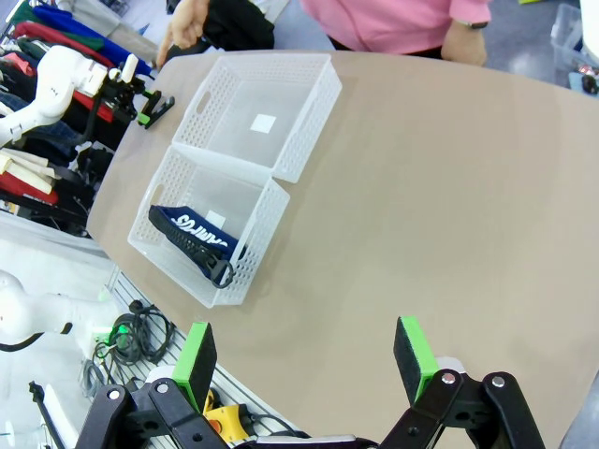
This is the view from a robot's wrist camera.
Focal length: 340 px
camera to the surface at (x=211, y=161) distance pls
No need to be exact.
59 centimetres
camera to the surface at (x=365, y=161) distance pls
No need to be exact.
49 centimetres
camera to the surface at (x=95, y=55) distance pls
No need to be exact.
147 centimetres
camera to the surface at (x=388, y=103) distance pls
No need to be exact.
50 centimetres
camera to the surface at (x=540, y=232) distance pls
No need to be exact.
34 centimetres
